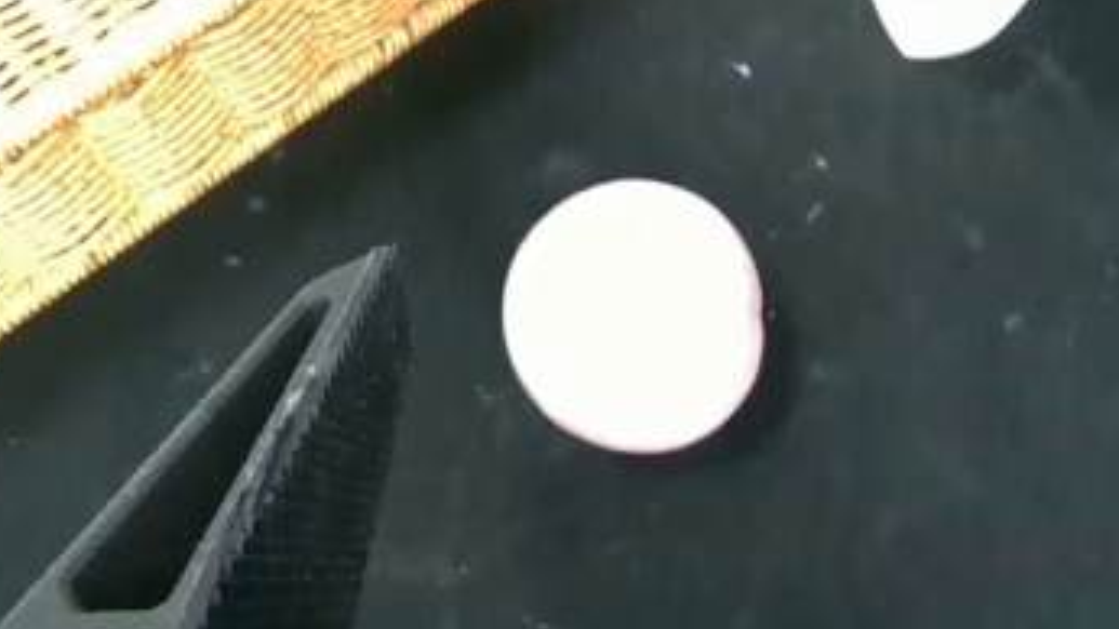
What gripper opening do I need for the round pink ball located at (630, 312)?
About 2.5in
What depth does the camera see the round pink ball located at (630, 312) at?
About 10.1in
